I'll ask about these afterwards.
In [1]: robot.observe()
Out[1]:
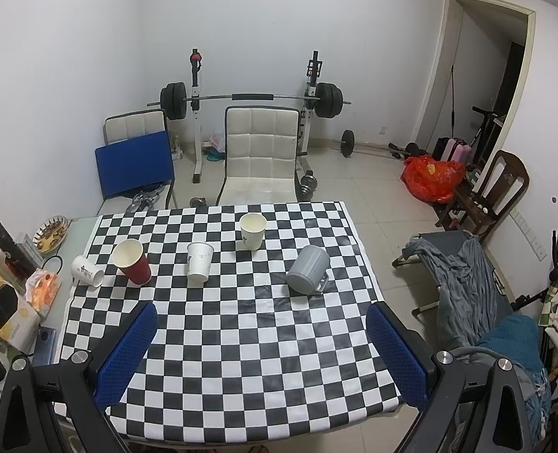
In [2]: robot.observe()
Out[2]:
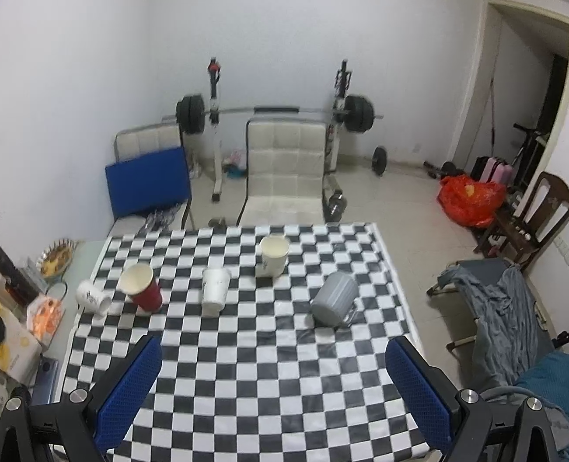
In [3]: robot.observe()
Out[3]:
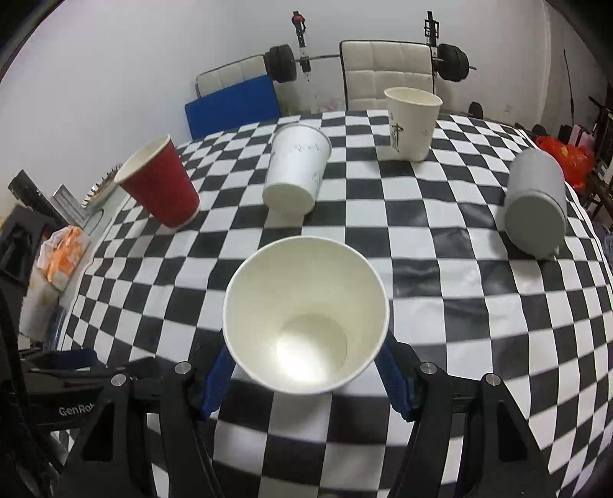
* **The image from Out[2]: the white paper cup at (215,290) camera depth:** 596 mm
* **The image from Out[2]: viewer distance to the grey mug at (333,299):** 569 mm
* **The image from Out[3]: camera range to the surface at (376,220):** 234 mm
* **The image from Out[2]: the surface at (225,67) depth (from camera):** 1946 mm
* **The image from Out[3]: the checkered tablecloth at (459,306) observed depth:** 167 mm
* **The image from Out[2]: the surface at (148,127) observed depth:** 1305 mm
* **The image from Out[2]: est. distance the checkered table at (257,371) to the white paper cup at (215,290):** 208 mm
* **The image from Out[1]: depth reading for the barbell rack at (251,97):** 1856 mm
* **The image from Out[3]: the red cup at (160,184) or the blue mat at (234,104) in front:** the red cup
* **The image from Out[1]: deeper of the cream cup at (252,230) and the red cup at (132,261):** the cream cup
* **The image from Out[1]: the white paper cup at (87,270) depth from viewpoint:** 540 mm
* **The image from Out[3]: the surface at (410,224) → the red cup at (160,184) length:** 279 mm
